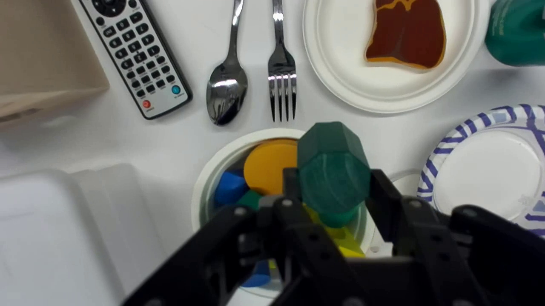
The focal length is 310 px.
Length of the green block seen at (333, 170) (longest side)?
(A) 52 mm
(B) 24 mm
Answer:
A
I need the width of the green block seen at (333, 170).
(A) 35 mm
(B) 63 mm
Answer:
A
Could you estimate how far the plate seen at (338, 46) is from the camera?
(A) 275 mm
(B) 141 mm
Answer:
A
